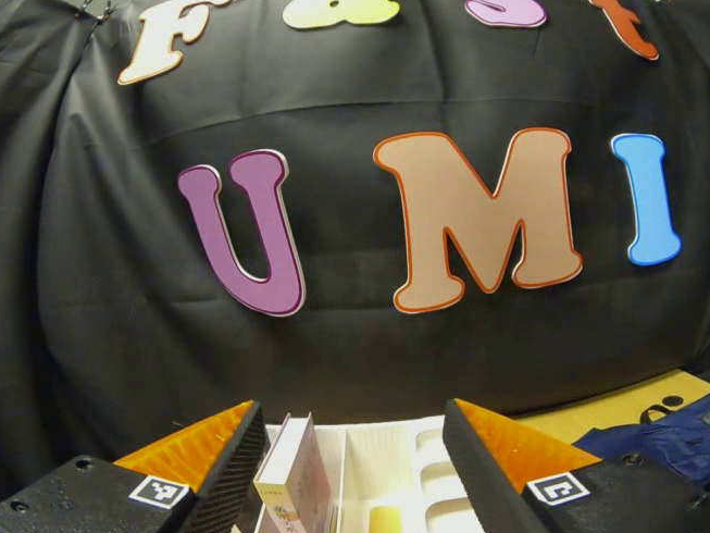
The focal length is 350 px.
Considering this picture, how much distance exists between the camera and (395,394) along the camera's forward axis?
59.4 centimetres

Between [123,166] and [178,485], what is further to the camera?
[123,166]

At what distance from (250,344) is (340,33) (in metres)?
0.670

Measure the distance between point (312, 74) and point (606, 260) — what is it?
0.634 meters

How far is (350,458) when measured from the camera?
1.308 feet

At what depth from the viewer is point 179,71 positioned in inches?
21.32

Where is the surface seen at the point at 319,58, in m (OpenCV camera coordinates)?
(-0.062, -0.413, 0.506)

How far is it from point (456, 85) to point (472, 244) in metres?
0.297

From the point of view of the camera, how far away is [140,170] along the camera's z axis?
1.845 ft

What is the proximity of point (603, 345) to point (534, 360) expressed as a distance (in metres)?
0.160

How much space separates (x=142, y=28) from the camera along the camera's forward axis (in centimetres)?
53.8

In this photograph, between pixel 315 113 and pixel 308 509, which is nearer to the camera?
pixel 308 509

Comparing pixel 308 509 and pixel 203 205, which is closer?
pixel 308 509

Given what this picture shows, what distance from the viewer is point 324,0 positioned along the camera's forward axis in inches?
19.26

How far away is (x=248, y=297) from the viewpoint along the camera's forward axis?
57.7cm

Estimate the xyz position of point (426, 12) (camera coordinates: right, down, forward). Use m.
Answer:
(0.135, -0.529, 0.468)

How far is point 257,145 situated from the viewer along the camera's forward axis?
1.745 feet

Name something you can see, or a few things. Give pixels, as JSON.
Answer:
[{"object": "white bookshelf", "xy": [407, 491]}]
